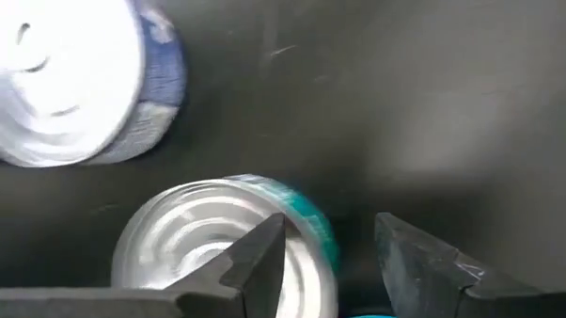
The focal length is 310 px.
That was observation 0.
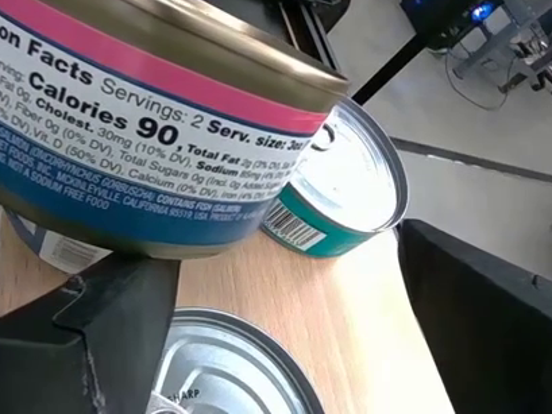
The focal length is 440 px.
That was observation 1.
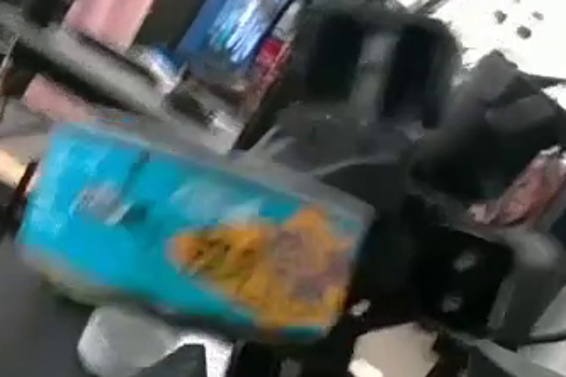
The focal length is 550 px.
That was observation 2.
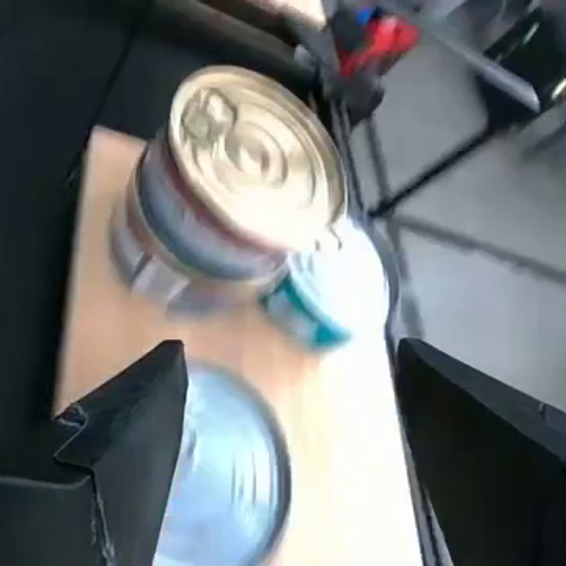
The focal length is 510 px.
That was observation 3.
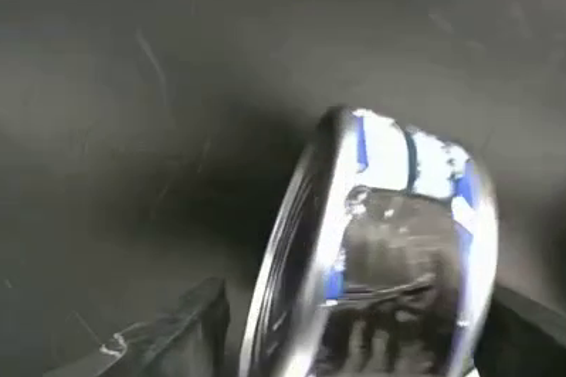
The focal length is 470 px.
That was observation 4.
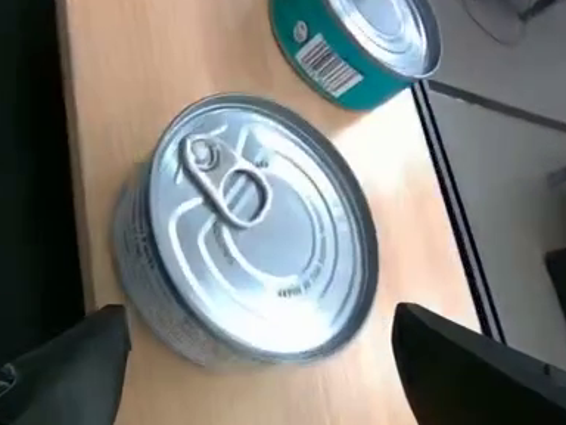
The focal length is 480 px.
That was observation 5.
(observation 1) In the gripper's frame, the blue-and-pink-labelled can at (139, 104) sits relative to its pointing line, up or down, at 0.041 m up.
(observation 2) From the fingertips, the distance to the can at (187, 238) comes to 0.041 m.
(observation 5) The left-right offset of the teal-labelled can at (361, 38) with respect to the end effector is 0.046 m to the right.
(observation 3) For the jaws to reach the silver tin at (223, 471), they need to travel 0.023 m to the left, 0.085 m down and 0.066 m forward.
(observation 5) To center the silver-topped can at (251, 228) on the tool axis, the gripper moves 0.003 m to the left and 0.012 m up.
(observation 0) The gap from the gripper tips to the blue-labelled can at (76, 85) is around 0.115 m.
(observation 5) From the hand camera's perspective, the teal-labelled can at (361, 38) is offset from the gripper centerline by 0.066 m up.
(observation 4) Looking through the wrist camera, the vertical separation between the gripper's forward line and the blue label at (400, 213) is 0.027 m up.
